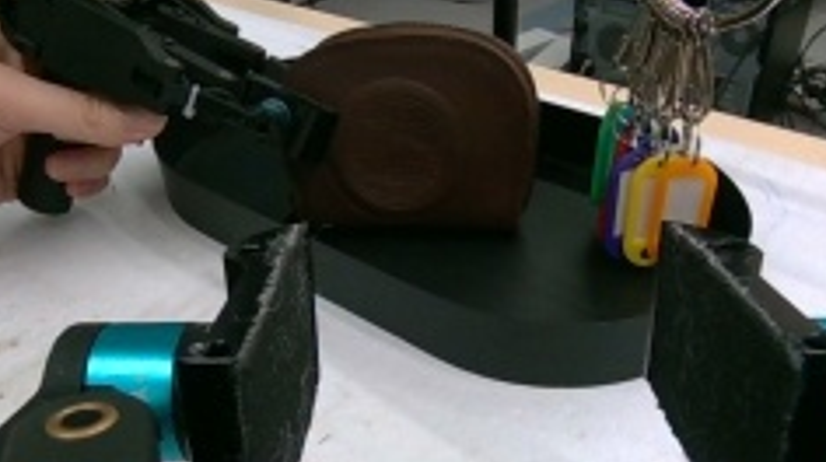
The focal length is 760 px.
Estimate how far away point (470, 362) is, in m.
0.274
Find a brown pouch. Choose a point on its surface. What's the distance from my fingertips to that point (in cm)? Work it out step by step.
Where the fingertips would meet: pixel (483, 369), depth ≈ 11.2 cm
Brown pouch: pixel (425, 85), depth ≈ 30.1 cm
Ahead = object depth - fingertip depth = 30.1 - 11.2 = 18.9 cm
Right of the fingertips ≈ -0.8 cm
Down from the fingertips ≈ -10.1 cm
Straight-line distance = √(ahead² + right² + down²) = √(18.9² + (-0.8)² + (-10.1)²) = 21.4 cm
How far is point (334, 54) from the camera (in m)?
0.300
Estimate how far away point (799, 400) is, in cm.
7.5
